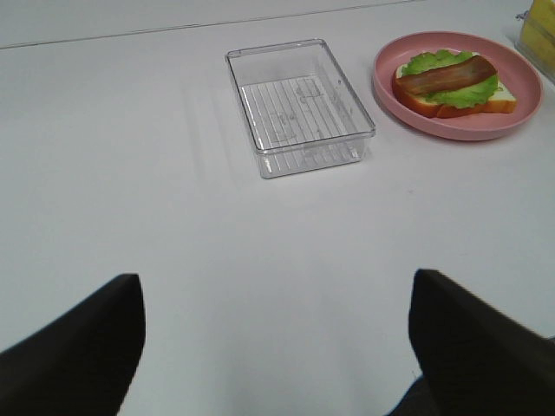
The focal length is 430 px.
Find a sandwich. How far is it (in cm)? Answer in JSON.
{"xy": [444, 84], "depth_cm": 53.7}
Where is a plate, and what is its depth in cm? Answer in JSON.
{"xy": [517, 74], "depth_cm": 57.3}
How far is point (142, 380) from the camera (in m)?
0.337
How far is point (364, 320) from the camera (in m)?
0.371
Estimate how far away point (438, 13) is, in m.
0.714
